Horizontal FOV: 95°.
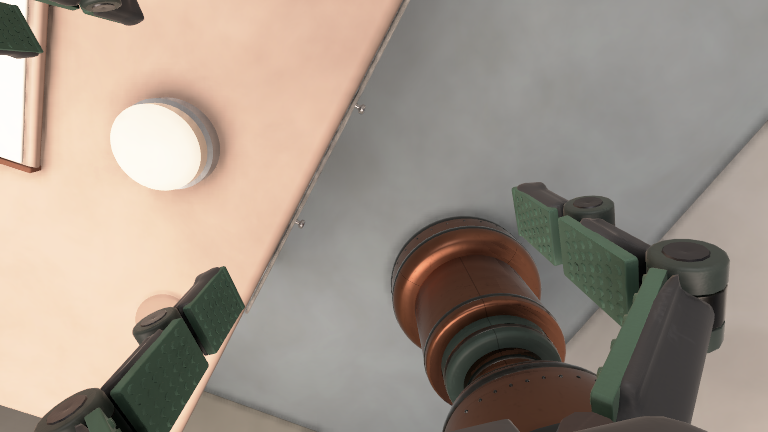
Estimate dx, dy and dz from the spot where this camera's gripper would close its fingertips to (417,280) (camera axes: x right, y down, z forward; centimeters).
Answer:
(11.5, 19.5, 98.7)

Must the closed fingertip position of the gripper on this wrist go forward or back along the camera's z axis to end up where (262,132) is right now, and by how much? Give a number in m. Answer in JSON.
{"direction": "forward", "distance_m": 0.280}

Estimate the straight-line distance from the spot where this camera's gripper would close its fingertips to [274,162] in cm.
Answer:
33.6

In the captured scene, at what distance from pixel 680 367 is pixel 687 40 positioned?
149.9 cm

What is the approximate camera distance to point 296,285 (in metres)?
1.376

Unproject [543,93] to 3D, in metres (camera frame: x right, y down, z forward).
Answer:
(0.522, -0.401, 1.157)

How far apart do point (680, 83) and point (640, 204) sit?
42.0 centimetres

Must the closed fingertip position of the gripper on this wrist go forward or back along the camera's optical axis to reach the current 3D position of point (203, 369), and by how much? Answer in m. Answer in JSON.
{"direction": "back", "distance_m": 0.034}

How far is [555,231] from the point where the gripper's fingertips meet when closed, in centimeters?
8.0

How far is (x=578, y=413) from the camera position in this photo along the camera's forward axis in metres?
0.049

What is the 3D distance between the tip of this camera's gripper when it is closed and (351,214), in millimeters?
1117

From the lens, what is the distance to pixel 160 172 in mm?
412

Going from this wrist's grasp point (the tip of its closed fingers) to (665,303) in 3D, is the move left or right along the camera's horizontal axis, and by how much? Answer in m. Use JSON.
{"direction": "right", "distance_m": 0.066}

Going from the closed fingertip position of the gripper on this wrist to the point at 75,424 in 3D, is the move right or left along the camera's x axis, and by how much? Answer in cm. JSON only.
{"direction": "left", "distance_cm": 7.5}

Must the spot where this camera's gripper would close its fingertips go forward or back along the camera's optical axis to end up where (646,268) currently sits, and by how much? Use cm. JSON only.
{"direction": "back", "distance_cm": 7.7}

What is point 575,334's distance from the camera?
4.924ft

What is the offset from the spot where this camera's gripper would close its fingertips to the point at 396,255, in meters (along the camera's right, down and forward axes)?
(0.053, 0.134, 1.176)

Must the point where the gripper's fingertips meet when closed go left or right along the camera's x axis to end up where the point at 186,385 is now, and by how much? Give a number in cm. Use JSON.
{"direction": "left", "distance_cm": 6.4}

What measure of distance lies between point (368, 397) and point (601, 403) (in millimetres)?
1725

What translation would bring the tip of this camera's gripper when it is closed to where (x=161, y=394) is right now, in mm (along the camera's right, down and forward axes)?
(-66, 41, -56)
